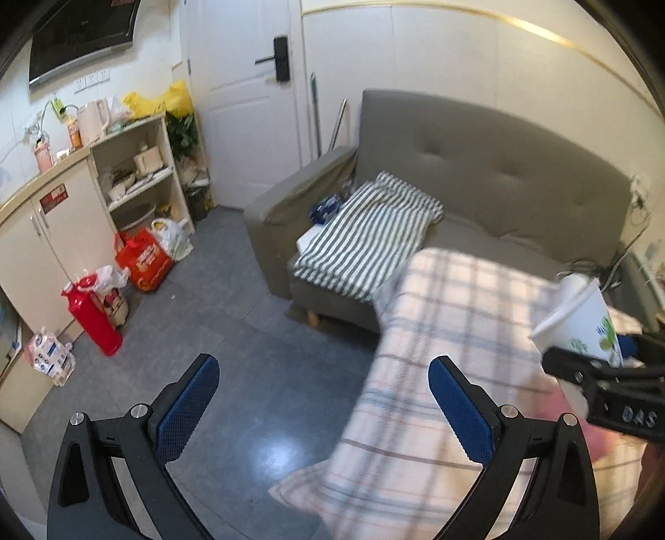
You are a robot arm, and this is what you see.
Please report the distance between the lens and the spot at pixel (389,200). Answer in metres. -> 0.787 m or so.
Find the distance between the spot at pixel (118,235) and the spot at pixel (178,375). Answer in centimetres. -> Roughly 79.5 cm.
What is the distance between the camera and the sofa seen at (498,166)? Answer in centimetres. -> Its depth is about 65.0 cm.
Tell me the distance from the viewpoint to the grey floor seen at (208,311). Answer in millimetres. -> Roughly 987 mm.
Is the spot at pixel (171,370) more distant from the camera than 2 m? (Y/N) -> N
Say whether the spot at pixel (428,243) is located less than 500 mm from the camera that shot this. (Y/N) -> N
